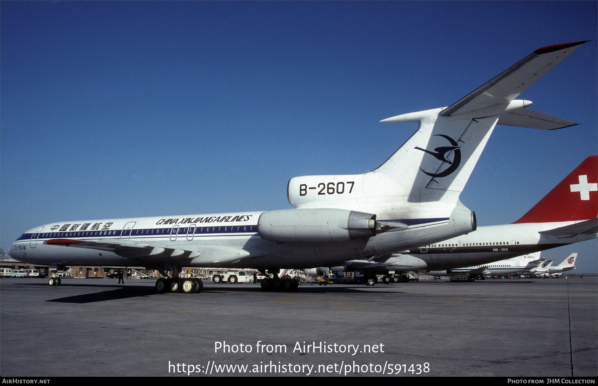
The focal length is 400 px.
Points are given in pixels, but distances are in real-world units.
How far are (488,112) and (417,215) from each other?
402 cm

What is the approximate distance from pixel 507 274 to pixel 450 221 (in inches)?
1959

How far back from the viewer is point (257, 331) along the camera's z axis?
283 inches

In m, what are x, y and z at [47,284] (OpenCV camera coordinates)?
(-17.25, 6.26, 27.44)

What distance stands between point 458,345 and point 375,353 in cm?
140

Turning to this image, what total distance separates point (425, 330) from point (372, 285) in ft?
83.8

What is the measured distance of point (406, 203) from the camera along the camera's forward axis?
548 inches

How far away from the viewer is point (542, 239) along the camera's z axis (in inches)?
1135

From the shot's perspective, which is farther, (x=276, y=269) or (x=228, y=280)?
(x=228, y=280)

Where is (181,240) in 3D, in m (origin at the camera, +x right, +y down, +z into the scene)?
(-5.70, 2.30, 19.41)

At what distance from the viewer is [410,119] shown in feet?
43.9

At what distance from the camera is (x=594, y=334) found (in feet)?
23.0

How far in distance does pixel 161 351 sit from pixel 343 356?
97.5 inches

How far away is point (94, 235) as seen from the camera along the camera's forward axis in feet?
71.9

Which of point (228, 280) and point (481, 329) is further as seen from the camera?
point (228, 280)

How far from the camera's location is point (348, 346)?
5758mm

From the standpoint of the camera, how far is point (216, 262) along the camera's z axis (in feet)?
58.4

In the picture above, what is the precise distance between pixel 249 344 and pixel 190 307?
635 cm

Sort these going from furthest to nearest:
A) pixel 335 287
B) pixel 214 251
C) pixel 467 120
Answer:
1. pixel 335 287
2. pixel 214 251
3. pixel 467 120

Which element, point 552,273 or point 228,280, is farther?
point 552,273

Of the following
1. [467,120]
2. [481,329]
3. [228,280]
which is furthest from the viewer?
[228,280]

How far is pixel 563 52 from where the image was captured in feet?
26.3

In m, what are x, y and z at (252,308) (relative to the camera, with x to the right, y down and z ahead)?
(-1.31, 3.29, 11.42)
